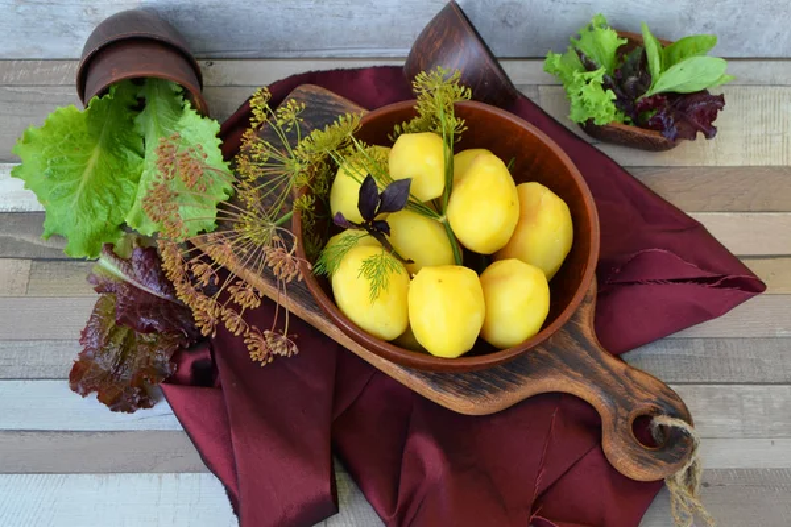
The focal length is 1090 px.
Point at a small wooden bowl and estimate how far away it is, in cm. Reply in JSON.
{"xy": [524, 170], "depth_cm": 78.2}
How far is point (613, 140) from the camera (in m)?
0.910
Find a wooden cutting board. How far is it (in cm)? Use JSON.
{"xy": [524, 370], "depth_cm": 77.3}
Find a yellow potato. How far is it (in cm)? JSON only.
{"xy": [484, 206], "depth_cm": 69.4}
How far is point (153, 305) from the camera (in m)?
0.816
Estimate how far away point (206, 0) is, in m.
0.905
